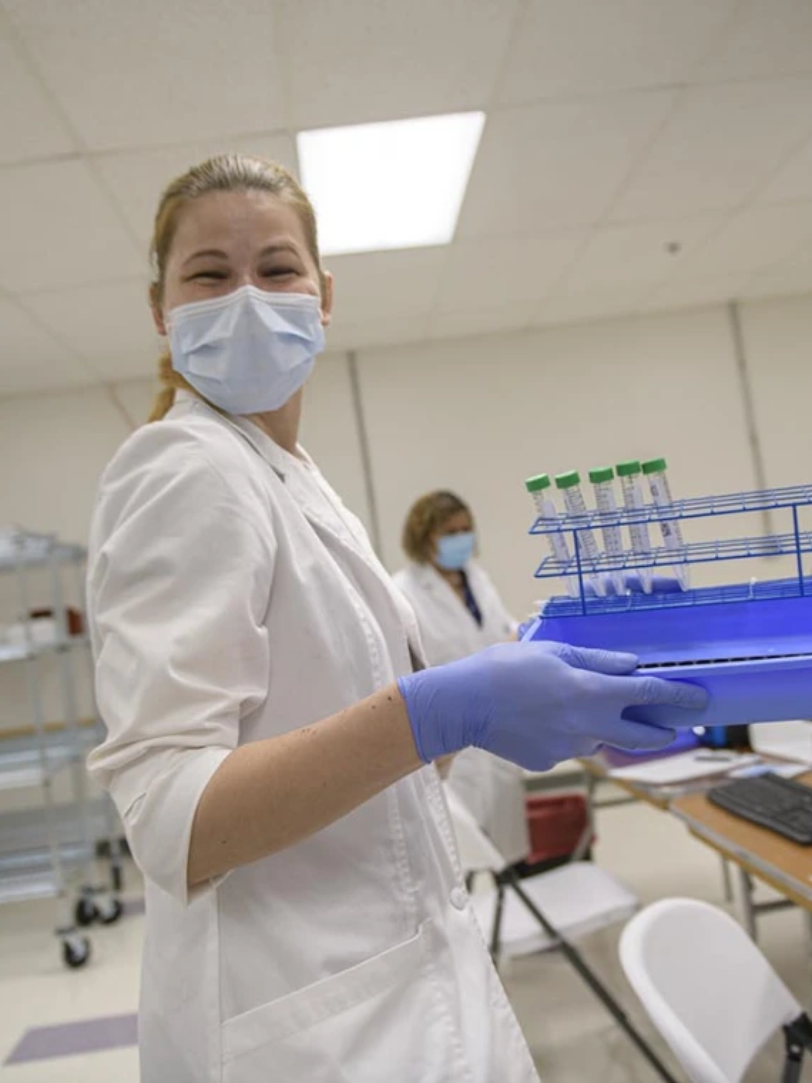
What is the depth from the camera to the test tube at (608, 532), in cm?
86.6
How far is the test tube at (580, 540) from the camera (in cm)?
86.0
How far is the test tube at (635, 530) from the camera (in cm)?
85.9
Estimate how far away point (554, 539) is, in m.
0.876
